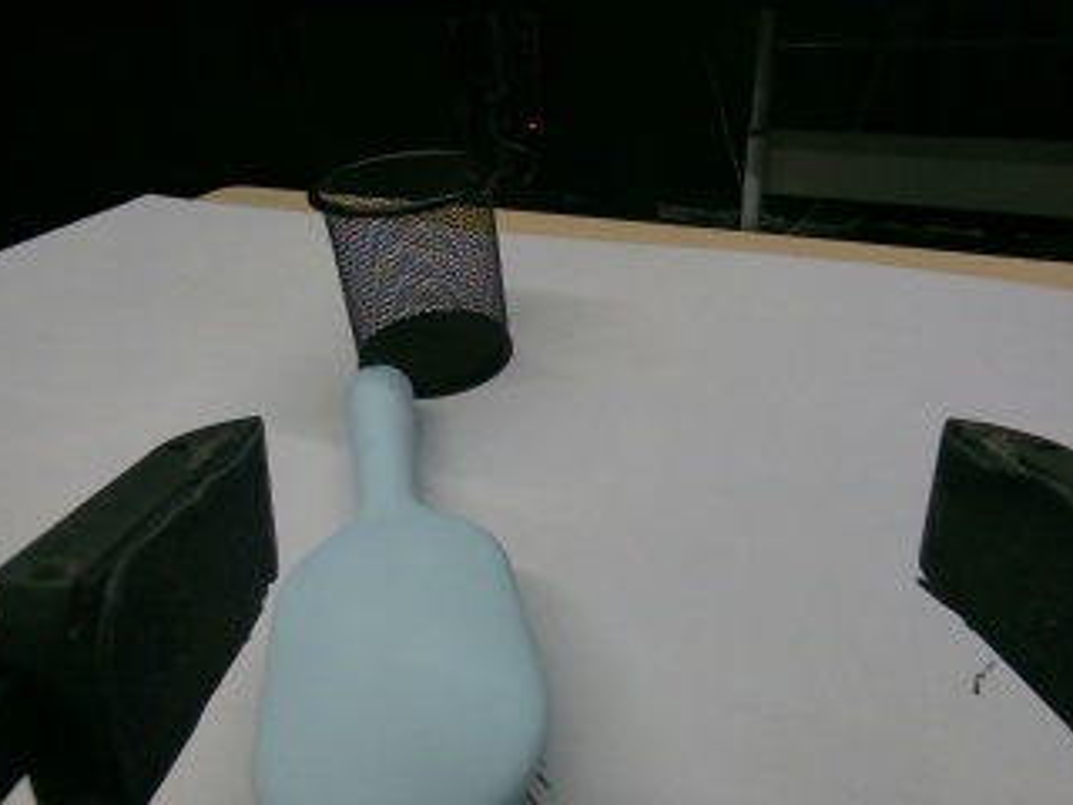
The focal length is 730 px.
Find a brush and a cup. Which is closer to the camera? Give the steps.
Brush: at (400, 638), depth ≈ 19.6 cm
Cup: at (420, 266), depth ≈ 32.5 cm
Comparison: 19.6 < 32.5
Answer: brush
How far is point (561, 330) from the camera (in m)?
0.409
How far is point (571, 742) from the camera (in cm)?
20.7
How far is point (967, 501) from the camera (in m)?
0.084
